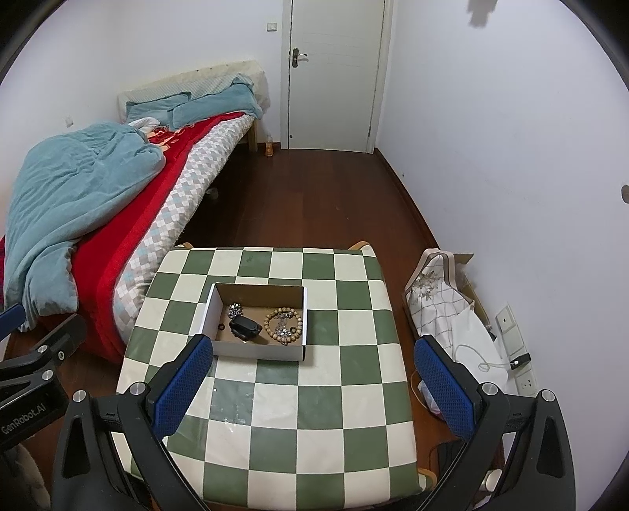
depth reading for pixel (331, 172): 1.92 metres.
depth reading for pixel (460, 184): 0.98 metres.
depth reading for pixel (313, 210): 1.51 metres.
depth reading for pixel (420, 401): 0.76 metres.
depth reading for pixel (280, 148): 2.22 metres.
depth reading for pixel (252, 453): 0.30 metres.
pixel (420, 401) / pixel (252, 453) distance: 0.72 metres.
estimated depth of pixel (327, 247): 1.30 metres.
